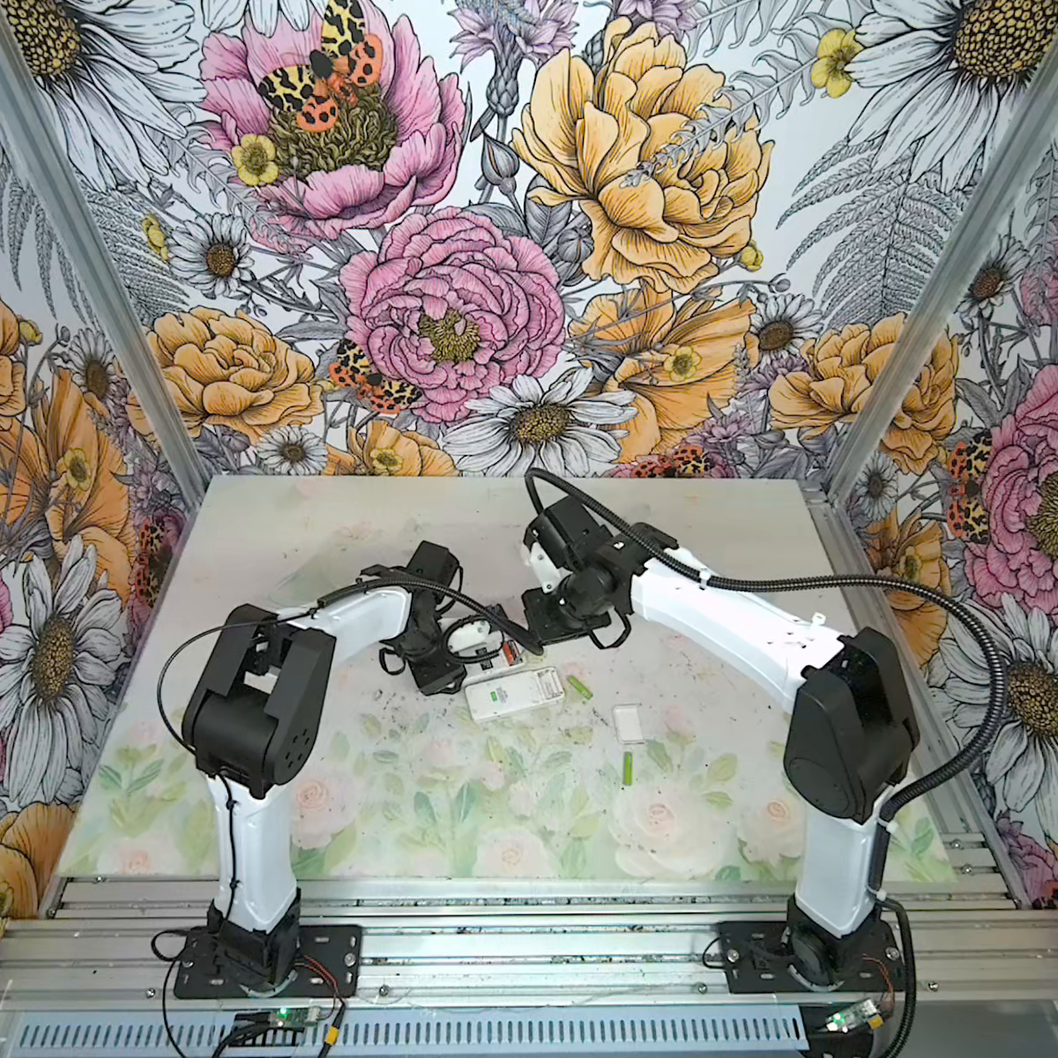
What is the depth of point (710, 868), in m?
0.82
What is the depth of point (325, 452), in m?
1.22
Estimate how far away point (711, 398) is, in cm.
113.2
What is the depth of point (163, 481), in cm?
115.8
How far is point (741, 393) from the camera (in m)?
1.13
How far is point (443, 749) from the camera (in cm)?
92.1
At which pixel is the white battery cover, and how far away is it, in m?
(628, 726), 0.942 m
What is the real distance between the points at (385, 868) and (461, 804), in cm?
12.0
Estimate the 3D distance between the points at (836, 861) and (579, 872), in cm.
32.5
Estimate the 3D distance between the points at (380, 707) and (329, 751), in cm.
9.1
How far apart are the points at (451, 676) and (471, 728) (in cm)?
10.4
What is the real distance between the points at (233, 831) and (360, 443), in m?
0.76
